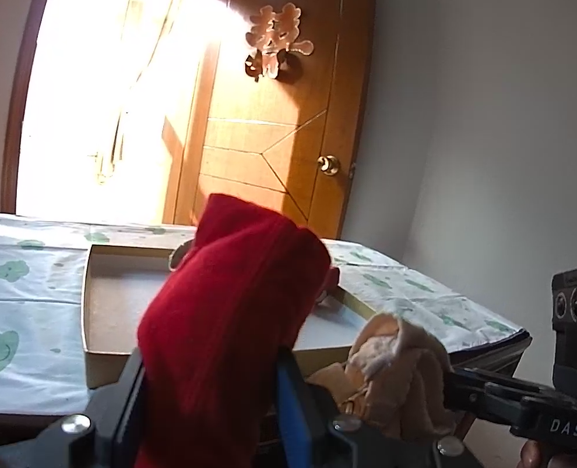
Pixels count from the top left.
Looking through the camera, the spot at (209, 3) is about 144.1 cm away.
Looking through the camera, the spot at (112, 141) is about 272.6 cm away.
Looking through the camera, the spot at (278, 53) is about 123.1 cm away.
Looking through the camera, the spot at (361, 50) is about 109.4 cm away.
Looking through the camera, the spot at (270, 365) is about 10.9 cm away.
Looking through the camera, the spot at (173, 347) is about 9.9 cm away.
